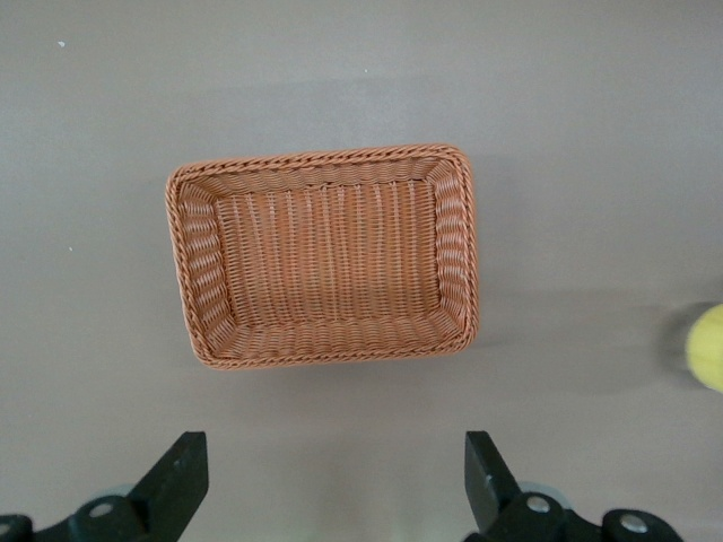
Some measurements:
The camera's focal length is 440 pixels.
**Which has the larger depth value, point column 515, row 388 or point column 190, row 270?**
point column 515, row 388

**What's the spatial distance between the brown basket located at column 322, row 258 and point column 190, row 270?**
roughly 0.156 m

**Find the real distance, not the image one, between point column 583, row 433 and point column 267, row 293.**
roughly 0.470 m

